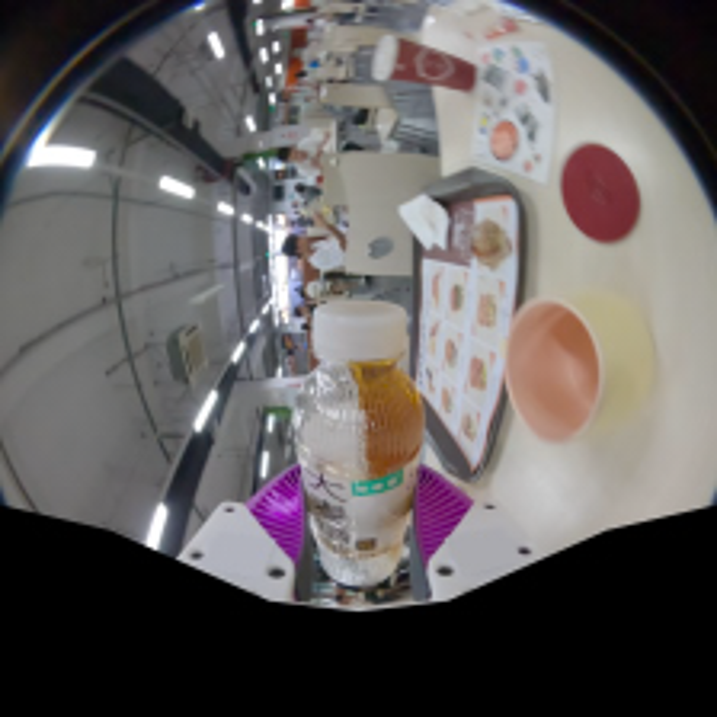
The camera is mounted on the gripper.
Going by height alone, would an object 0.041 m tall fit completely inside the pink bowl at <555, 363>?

yes

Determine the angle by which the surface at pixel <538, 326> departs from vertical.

approximately 3 deg

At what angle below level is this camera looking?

approximately 9 deg

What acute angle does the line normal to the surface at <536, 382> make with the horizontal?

approximately 0 deg

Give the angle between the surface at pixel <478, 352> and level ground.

approximately 1 deg

